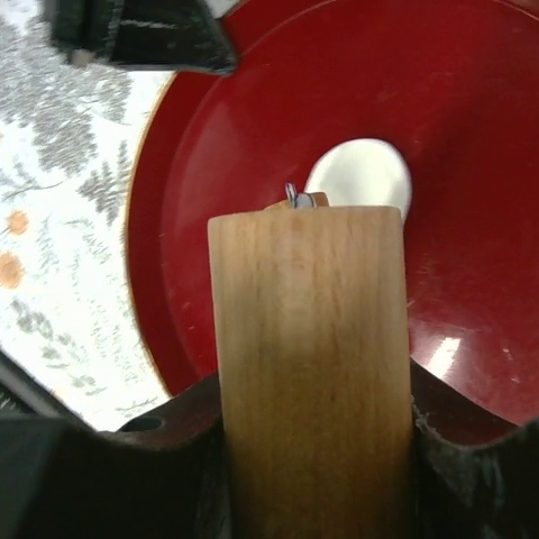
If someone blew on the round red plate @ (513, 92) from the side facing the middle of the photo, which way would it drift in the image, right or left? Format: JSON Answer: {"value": "right"}
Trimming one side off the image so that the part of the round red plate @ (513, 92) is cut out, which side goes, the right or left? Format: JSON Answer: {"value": "right"}
